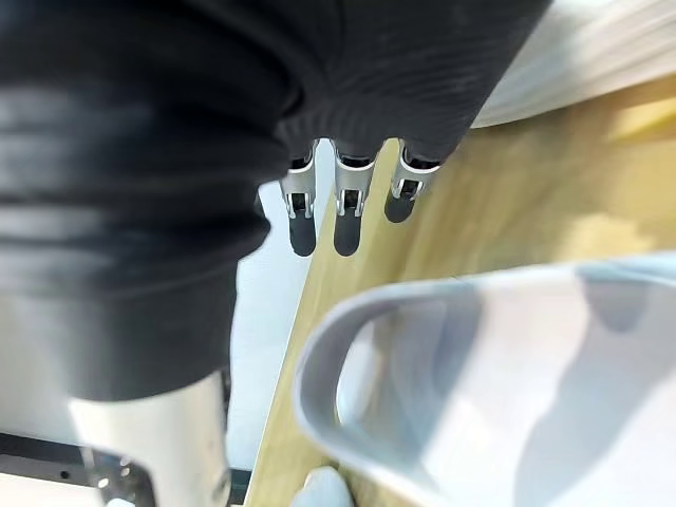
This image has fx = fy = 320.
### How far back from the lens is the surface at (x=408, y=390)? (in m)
Depth: 0.167m.

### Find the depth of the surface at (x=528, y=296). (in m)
0.125m, roughly.

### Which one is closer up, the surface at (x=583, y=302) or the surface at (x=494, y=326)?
It's the surface at (x=583, y=302).

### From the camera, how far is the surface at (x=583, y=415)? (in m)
The depth is 0.105m.

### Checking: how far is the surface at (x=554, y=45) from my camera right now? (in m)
Maybe 0.104m.

